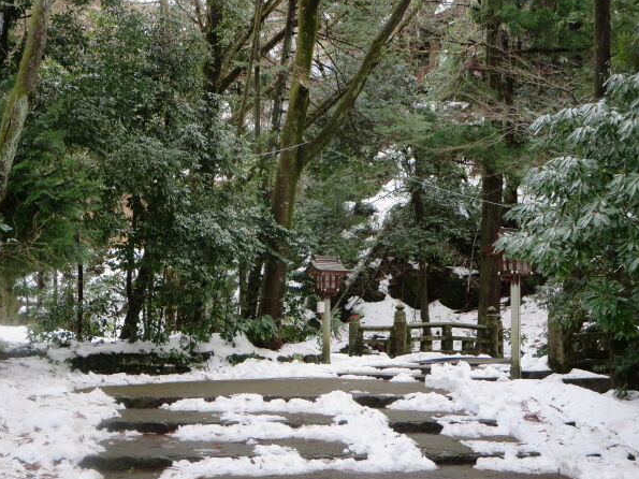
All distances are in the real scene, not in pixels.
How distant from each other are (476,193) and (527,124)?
5.79m

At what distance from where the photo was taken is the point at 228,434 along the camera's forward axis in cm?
563

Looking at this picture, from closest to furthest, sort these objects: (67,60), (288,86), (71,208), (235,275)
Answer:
(71,208) → (67,60) → (235,275) → (288,86)

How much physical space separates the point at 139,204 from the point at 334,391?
4821 mm

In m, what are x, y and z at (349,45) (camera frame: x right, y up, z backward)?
(0.76, 4.88, -14.73)

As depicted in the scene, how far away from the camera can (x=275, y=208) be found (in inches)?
504

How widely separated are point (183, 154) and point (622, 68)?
654 centimetres

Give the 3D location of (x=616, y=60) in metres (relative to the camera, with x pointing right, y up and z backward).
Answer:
(3.15, 1.90, -6.18)

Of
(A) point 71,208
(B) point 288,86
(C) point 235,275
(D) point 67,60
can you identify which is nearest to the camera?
(A) point 71,208

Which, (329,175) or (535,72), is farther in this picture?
(329,175)

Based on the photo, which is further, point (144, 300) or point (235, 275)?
point (235, 275)

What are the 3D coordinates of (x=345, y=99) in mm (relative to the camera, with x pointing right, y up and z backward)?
(566, 3073, -12805)

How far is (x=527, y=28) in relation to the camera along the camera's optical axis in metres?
12.2

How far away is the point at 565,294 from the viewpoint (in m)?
7.62

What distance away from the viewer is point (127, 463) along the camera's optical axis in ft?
15.5

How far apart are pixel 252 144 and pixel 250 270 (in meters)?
2.87

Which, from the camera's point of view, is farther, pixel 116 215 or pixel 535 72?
pixel 535 72

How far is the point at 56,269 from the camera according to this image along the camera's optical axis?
8168 mm

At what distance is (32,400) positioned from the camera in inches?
248

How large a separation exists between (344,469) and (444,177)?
14.7m

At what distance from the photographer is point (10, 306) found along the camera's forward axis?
46.2ft

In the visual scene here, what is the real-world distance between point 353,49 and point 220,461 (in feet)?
42.9

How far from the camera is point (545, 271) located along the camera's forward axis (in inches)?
205
